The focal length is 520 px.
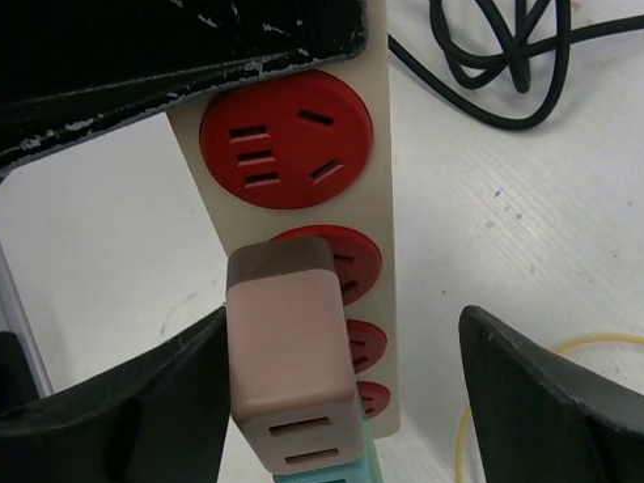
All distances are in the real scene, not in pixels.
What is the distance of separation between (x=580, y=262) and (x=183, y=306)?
26.3cm

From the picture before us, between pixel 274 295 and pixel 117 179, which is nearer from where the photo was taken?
pixel 274 295

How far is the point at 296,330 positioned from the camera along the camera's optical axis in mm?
111

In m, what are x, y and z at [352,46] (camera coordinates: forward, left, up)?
(0.089, -0.005, 0.033)

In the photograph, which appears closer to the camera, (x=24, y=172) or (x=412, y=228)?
(x=412, y=228)

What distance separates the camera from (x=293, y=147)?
10.6 centimetres

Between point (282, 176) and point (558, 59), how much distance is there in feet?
0.677

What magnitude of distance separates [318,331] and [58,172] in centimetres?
45.3

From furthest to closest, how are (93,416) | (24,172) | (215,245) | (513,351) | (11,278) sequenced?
(24,172) > (11,278) > (215,245) > (513,351) > (93,416)

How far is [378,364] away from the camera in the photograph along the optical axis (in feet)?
0.563

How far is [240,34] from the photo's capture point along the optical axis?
3.32 inches

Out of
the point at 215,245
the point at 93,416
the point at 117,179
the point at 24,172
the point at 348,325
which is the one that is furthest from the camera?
the point at 24,172

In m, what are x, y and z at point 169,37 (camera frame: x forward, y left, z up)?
(0.083, 0.024, 0.032)

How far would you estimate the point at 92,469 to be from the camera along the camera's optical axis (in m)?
0.067

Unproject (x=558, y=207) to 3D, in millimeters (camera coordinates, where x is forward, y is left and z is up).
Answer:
(267, -126, 18)

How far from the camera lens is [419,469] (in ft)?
0.882

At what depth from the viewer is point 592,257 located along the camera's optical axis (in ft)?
0.831

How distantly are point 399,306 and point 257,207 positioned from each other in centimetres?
19.3

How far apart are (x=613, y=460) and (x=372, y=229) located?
7.9 centimetres

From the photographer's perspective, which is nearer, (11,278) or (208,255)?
(208,255)

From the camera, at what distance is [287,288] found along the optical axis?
0.117m

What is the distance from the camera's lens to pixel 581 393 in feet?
0.262

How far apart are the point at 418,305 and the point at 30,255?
36.6 centimetres
